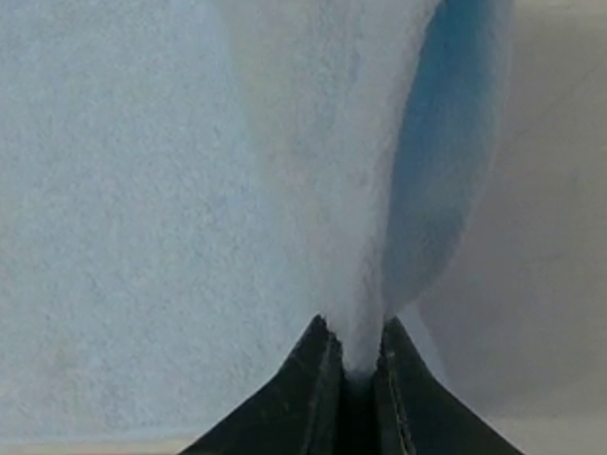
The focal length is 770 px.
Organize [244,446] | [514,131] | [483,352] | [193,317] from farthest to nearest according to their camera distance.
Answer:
[193,317] → [483,352] → [514,131] → [244,446]

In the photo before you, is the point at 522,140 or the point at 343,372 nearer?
the point at 343,372

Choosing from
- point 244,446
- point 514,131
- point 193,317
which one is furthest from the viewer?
point 193,317

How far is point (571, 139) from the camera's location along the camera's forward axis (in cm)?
21.6

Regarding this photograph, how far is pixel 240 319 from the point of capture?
0.882 feet

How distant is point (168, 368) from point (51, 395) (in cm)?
5.6

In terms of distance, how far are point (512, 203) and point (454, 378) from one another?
6.2 cm

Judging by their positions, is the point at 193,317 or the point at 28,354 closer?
the point at 193,317

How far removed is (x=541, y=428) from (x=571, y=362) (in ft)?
0.083

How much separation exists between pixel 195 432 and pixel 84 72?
0.442 ft

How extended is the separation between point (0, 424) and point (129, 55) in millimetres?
164

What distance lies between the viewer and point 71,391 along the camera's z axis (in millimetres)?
303

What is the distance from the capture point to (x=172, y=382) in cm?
28.5

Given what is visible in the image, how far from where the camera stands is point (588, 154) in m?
0.216

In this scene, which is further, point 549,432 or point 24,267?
point 24,267

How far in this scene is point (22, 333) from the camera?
0.303 metres

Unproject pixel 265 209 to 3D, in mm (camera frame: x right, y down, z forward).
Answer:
(-12, -6, 255)

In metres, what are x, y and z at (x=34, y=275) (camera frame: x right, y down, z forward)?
(-0.100, 0.018, 0.294)

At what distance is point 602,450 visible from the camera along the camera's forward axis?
23.6cm

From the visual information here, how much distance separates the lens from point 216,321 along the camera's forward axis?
0.272 m

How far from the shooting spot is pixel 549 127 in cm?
21.8

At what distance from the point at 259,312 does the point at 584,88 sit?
128 millimetres

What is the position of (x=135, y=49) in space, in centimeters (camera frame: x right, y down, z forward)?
(-5.5, -5.8, 25.7)
